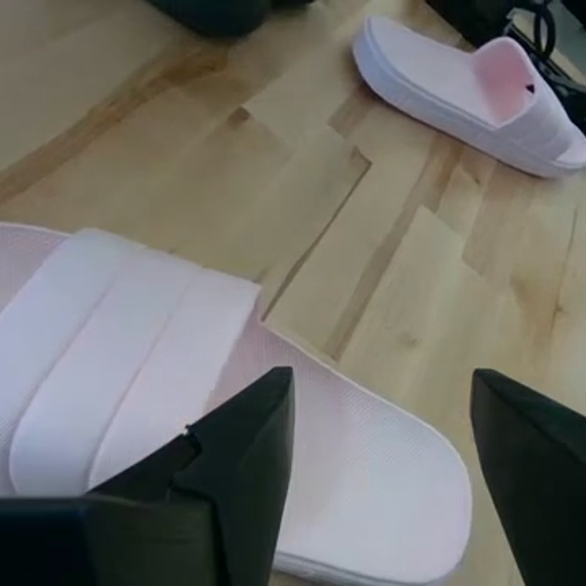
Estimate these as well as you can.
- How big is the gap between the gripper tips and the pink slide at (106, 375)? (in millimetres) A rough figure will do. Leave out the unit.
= 94
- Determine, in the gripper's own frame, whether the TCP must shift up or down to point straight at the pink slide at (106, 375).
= down
